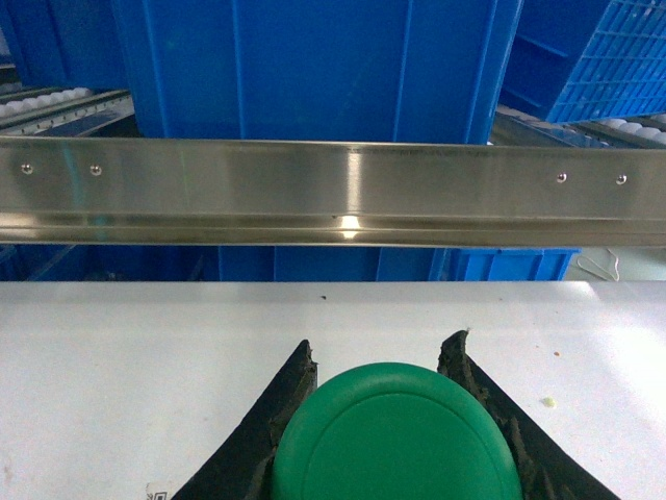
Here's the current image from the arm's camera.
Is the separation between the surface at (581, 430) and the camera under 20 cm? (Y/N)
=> N
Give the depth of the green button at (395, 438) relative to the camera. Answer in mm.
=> 65
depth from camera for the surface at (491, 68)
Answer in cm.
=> 35.8
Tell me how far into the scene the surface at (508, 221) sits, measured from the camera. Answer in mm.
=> 388
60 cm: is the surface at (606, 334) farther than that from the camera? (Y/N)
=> N
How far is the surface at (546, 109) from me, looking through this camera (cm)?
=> 61.5
